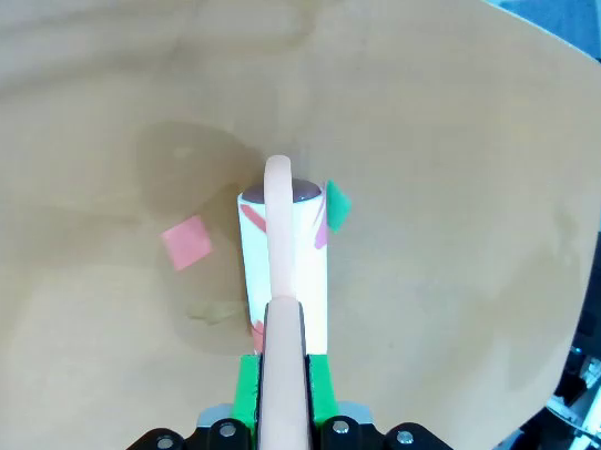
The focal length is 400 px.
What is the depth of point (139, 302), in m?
0.213
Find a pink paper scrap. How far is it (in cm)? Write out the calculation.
Pixel: (186, 241)
Opposite edges: (168, 253), (207, 233)
Apparent size = sqrt((207 - 168)^2 + (253 - 233)^2) = 44 px
Actual size: about 2.4 cm
Depth = focal length * actual size / apparent size = 400 * 2.4 / 44 = 21.8 cm
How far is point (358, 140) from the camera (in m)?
0.243
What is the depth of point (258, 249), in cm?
19.2
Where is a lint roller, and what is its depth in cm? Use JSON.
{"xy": [283, 261], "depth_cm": 16.0}
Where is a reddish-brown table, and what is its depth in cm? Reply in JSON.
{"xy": [458, 222], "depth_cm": 31.1}
